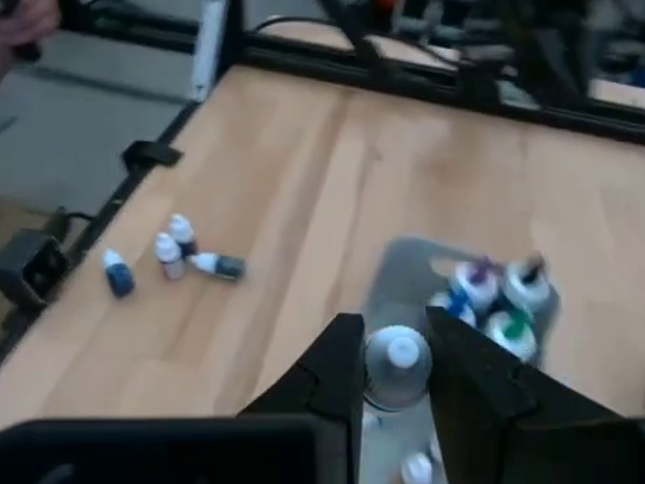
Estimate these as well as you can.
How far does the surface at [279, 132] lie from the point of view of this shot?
Depth: 569 millimeters.
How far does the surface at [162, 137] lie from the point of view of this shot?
Depth: 543 millimeters.
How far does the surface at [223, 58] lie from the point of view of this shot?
Depth: 651 millimeters.
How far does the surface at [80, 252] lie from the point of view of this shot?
Depth: 421 millimeters.
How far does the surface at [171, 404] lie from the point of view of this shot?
Depth: 333 millimeters.
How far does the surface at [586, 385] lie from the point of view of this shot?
Depth: 362 millimeters.
